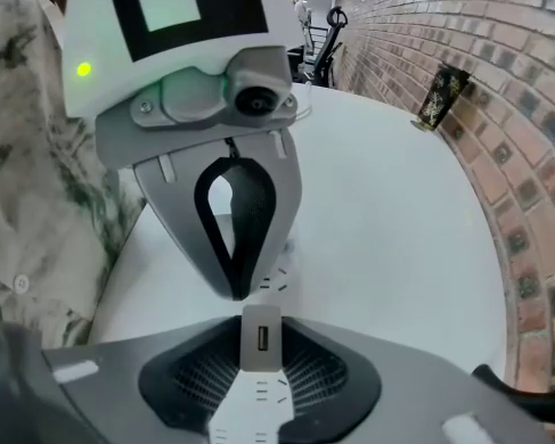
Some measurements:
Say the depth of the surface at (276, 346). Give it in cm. 7.0 cm
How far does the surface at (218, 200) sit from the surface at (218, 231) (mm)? 99 mm
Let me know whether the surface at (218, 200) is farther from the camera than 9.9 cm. yes
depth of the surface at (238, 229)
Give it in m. 0.134 m
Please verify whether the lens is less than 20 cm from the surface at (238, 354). yes
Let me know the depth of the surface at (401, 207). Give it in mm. 215 mm
